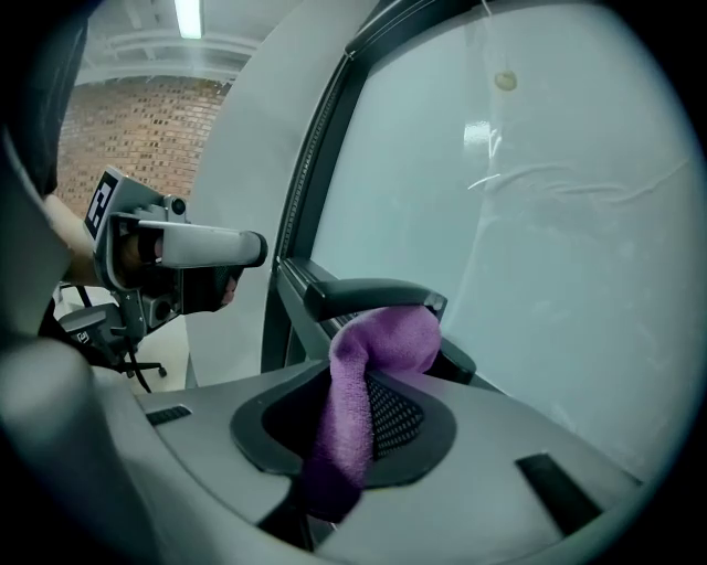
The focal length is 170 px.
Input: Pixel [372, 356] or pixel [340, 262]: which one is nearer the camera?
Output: Pixel [372, 356].
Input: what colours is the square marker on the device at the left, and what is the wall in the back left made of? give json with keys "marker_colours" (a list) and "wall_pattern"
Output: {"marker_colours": ["black", "white"], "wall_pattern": "brick"}
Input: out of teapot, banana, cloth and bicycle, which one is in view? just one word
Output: cloth
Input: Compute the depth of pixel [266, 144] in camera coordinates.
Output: ~14.5 inches.
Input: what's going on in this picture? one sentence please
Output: a fuzzy purple cloth is draped over a black mesh piece on a pale surface, with someone's arm and a gripper-like device off to the left and a brick wall behind.
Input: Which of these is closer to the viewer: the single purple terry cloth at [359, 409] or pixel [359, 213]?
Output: The single purple terry cloth at [359, 409].
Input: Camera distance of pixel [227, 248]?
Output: ~3.8 inches.
